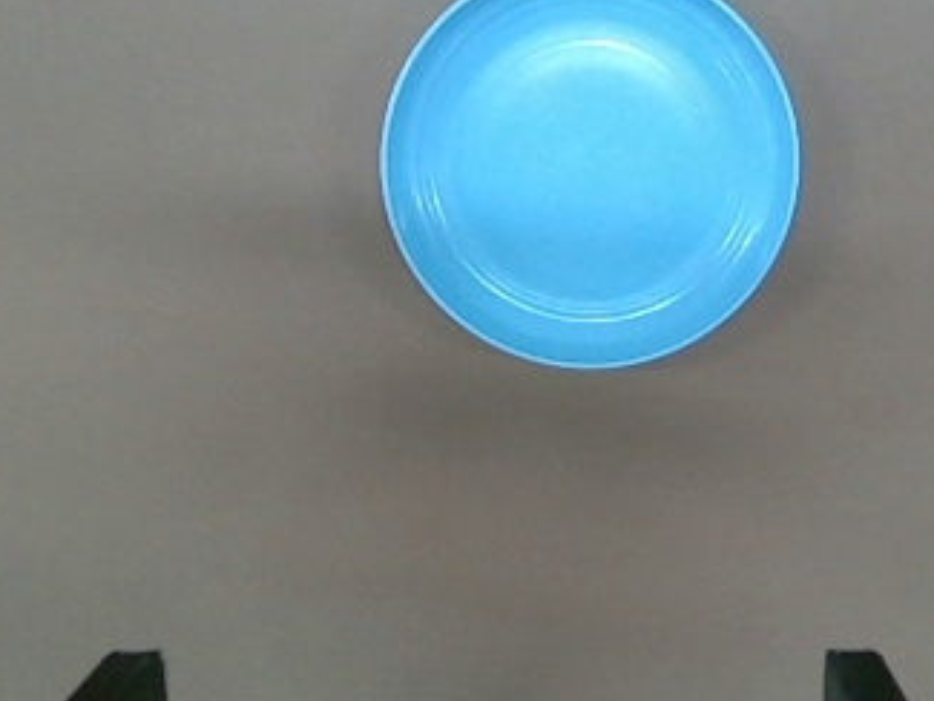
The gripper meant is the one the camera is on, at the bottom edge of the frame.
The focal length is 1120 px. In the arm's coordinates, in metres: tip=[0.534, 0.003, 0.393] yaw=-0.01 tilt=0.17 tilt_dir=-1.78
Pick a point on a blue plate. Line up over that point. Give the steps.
Blue plate: pixel (590, 139)
Going straight down, the gripper lands at: (574, 177)
Offset right in the picture ≈ 0.008 m
Offset up in the picture ≈ 0.018 m
Picture right, in the arm's axes = (cos(yaw), sin(yaw)) = (cos(-0.01), sin(-0.01)) = (1.000, -0.010)
Picture up, in the arm's axes = (-sin(yaw), cos(yaw)) = (0.010, 1.000)
Move = offset right × picture right + offset up × picture up = 0.008 × (1.000, -0.010) + 0.018 × (0.010, 1.000) = (0.008, 0.018) m
Target = tip + move = (0.534, 0.003) + (0.008, 0.018) = (0.542, 0.021) m
Length of the move = √(0.008² + 0.018²) = 0.01970 m
Lined up before moving (within 0.02 m)? 0.01970 < 0.02, so yes
